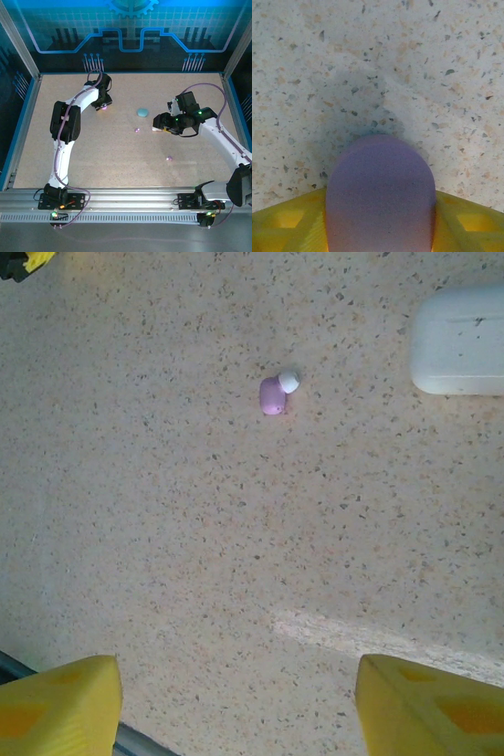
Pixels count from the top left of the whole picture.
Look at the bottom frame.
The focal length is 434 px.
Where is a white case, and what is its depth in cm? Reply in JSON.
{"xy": [489, 340], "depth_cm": 17.6}
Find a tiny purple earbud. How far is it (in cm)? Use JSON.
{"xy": [272, 394], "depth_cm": 25.0}
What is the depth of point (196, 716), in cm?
34.8
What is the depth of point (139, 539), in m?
0.36
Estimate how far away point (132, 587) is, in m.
0.37
